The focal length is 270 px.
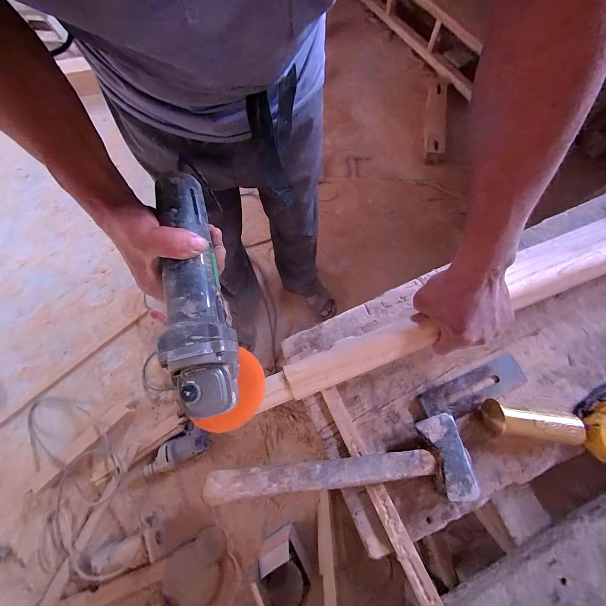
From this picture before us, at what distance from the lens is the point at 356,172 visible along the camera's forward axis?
1469 mm

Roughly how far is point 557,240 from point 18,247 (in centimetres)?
208.2

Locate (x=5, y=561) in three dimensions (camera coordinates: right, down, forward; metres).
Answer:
(-0.931, 0.810, 0.857)

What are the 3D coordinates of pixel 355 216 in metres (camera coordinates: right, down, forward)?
(0.272, -0.446, 1.404)

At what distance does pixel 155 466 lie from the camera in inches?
36.22

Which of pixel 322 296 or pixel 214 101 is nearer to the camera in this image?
pixel 214 101

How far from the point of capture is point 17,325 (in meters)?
1.243

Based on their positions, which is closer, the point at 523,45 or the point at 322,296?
the point at 523,45

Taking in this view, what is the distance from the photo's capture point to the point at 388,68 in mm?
1674

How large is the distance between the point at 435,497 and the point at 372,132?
5.888 ft

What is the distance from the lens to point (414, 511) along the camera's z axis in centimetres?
33.9

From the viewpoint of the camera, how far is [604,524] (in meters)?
0.343

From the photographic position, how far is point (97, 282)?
129.9cm

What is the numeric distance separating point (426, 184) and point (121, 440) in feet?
5.775

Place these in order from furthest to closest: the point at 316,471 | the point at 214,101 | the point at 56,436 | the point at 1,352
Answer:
the point at 1,352, the point at 56,436, the point at 214,101, the point at 316,471

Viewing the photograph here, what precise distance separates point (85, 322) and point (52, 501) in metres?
0.662

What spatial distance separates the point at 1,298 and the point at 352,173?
1811 millimetres

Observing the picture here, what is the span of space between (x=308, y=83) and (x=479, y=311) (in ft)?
1.424

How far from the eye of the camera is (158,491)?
930mm

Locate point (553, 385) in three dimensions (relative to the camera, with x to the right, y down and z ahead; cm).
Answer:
(35.7, 11.8, 38.9)

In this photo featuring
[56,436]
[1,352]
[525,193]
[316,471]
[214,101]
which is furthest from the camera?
[1,352]

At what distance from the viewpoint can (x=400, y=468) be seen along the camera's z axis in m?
0.332

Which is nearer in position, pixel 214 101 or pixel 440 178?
pixel 214 101
